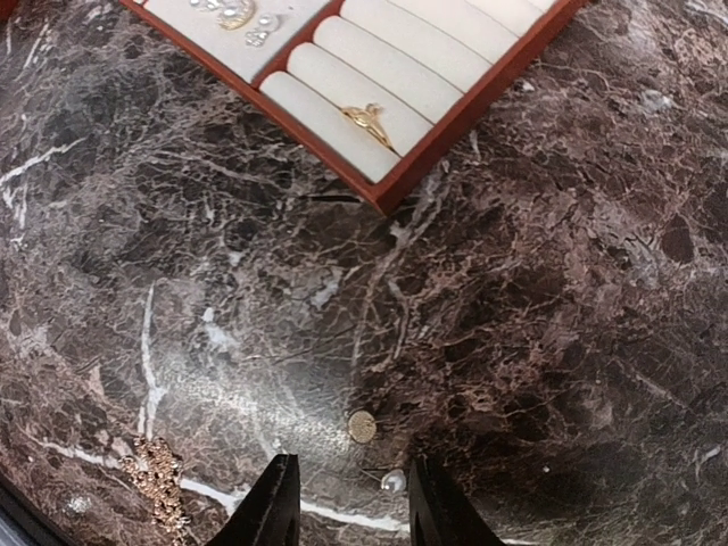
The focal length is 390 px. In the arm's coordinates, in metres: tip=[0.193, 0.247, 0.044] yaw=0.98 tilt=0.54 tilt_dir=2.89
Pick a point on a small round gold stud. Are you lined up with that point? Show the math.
Small round gold stud: pixel (362, 427)
Going straight down, the gripper lands at: (374, 429)
Gap right in the picture ≈ -0.005 m
Gap up in the picture ≈ 0.000 m
Picture right, in the arm's axes = (cos(yaw), sin(yaw)) = (cos(0.98), sin(0.98)) = (0.557, 0.830)
Picture up, in the arm's axes = (-sin(yaw), cos(yaw)) = (-0.830, 0.557)
Move = gap right * picture right + gap up * picture up = -0.005 * (0.557, 0.830) + 0.000 * (-0.830, 0.557) = (-0.003, -0.004) m
Goal = tip + move = (0.193, 0.247) + (-0.003, -0.004) = (0.190, 0.243) m
Distance to move = sqrt((-0.003)^2 + (-0.004)^2) = 0.005 m
Lined up (within 0.02 m)? 0.005 < 0.02, so yes
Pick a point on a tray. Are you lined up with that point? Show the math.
Tray: pixel (394, 191)
Going straight down, the gripper lands at: (374, 429)
Gap right in the picture ≈ 0.009 m
Gap up in the picture ≈ 0.077 m
Picture right, in the arm's axes = (cos(yaw), sin(yaw)) = (cos(0.98), sin(0.98)) = (0.557, 0.830)
Picture up, in the arm's axes = (-sin(yaw), cos(yaw)) = (-0.830, 0.557)
Move = gap right * picture right + gap up * picture up = 0.009 * (0.557, 0.830) + 0.077 * (-0.830, 0.557) = (-0.059, 0.050) m
Goal = tip + move = (0.193, 0.247) + (-0.059, 0.050) = (0.134, 0.297) m
Distance to move = sqrt((-0.059)^2 + 0.050^2) = 0.077 m
Lined up (within 0.02 m)? 0.077 >= 0.02, so no
